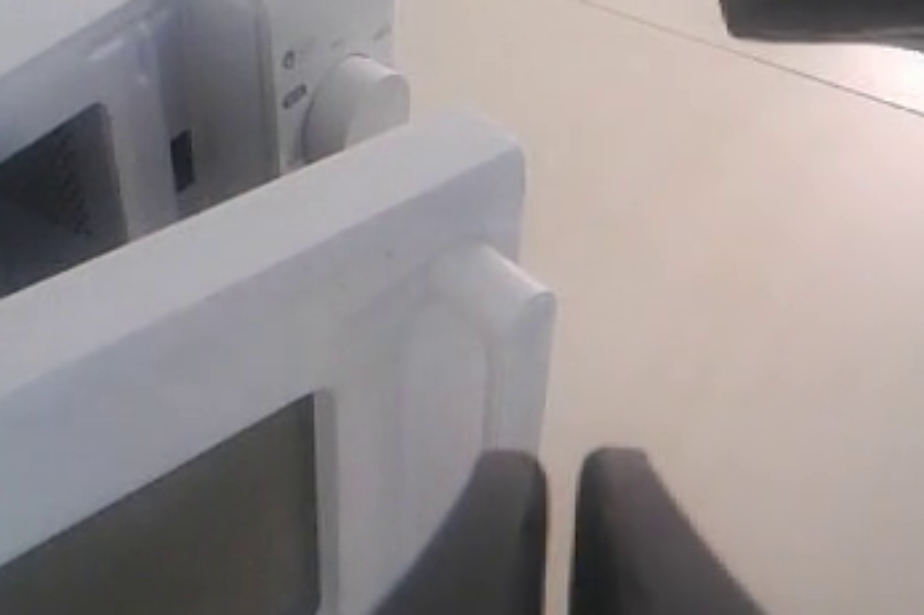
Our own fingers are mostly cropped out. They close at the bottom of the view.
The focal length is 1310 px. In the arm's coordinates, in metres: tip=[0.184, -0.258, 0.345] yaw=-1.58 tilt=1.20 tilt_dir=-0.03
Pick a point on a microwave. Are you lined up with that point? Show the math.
Microwave: at (137, 334)
Spot straight below the gripper: below the image
Gap right in the image ≈ -0.096 m
Gap up in the image ≈ 0.138 m
Image right, in the arm's axes = (cos(yaw), sin(yaw)) = (cos(-1.58), sin(-1.58)) = (-0.009, -1.000)
Image up, in the arm's axes = (-sin(yaw), cos(yaw)) = (1.000, -0.009)
Move = gap right × image right + gap up × image up = -0.096 × (-0.009, -1.000) + 0.138 × (1.000, -0.009) = (0.139, 0.095) m
Target = tip + move = (0.184, -0.258) + (0.139, 0.095) = (0.323, -0.163) m
Length of the move = √(0.139² + 0.095²) = 0.168 m
Lined up (within 0.02 m)? 0.168 ≥ 0.02, so no
